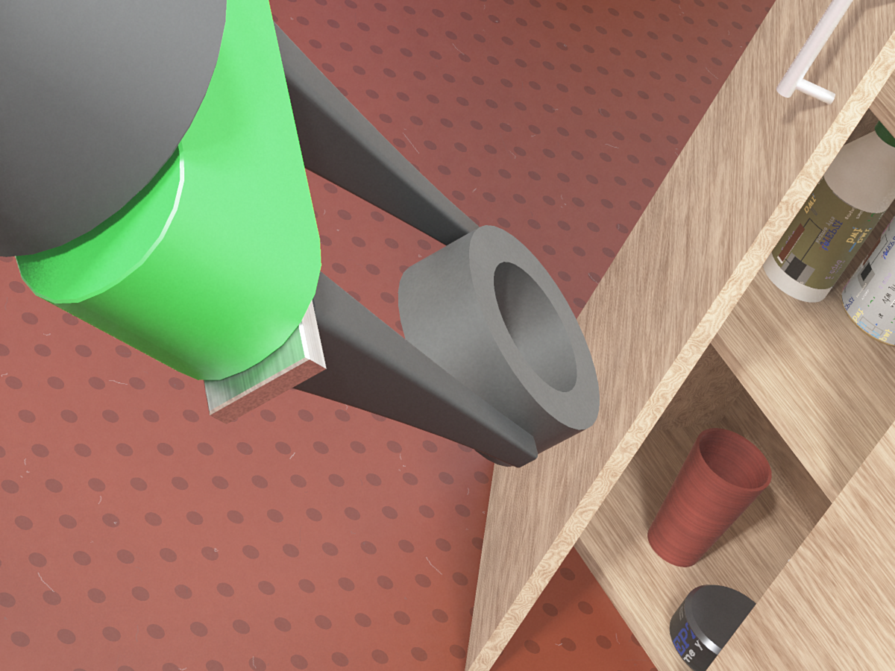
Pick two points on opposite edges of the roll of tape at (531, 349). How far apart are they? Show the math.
Real span ≈ 5.2 cm
Opposite edges: (425, 258), (599, 408)
Span in pixels = √((599 − 425)² + (408 − 258)²) = 230 px
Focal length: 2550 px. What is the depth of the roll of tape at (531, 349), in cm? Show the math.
Depth = focal length × real span / span in pixels = 2550 × 5.2 / 230 = 57.7 cm
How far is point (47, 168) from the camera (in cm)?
41.8
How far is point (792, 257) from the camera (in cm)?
204.6
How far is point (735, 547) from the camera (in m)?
2.201
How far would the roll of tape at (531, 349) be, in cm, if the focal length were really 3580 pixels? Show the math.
Depth = focal length × real span / span in pixels = 3580 × 5.2 / 230 = 80.9 cm
